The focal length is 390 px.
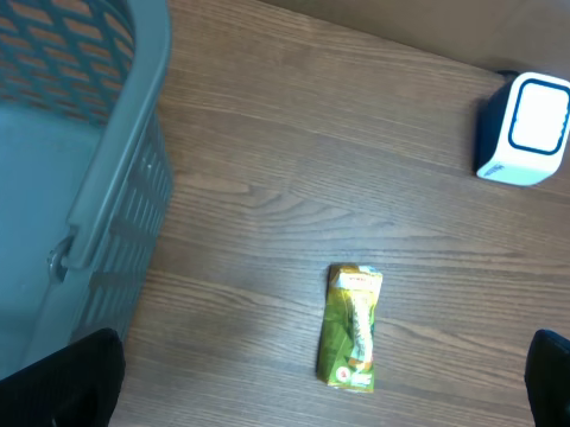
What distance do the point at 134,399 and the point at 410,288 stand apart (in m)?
0.337

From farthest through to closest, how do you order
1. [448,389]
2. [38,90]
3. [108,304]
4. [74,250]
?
1. [448,389]
2. [38,90]
3. [108,304]
4. [74,250]

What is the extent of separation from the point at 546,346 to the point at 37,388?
10.0cm

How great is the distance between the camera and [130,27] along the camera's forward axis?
214mm

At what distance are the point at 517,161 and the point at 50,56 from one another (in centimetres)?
48.8

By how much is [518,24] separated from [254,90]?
337mm

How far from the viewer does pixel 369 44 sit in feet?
1.717

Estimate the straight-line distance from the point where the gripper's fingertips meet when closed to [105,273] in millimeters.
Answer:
223

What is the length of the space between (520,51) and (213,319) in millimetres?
519

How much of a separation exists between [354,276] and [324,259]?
0.054m

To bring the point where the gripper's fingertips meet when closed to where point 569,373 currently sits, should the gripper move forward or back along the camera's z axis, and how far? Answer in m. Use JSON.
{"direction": "back", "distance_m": 0.026}

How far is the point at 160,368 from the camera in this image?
1.425 feet

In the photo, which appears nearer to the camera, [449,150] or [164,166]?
[164,166]

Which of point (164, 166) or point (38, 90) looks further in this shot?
point (38, 90)

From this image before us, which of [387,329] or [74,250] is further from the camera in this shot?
[387,329]

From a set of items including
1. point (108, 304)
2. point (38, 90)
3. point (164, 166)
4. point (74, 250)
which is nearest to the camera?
point (74, 250)

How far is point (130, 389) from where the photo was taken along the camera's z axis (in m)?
0.429

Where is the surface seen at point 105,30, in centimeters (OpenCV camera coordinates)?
(-11.8, -12.2, 26.6)

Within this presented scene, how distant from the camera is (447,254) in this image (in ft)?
1.572

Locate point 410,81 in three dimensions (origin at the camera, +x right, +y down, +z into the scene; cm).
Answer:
(17.4, -18.3, 51.9)

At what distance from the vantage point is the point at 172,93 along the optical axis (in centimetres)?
49.1

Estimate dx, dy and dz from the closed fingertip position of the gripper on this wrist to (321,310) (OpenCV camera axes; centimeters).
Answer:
(3.6, 8.1, 36.1)

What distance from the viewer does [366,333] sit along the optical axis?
407 millimetres

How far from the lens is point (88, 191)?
0.188 metres

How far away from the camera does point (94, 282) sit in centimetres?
25.7

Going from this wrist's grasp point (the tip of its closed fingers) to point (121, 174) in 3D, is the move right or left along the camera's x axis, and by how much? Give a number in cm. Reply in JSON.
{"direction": "left", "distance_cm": 8.6}

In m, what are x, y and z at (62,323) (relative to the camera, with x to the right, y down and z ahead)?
(-0.101, 0.050, 0.184)
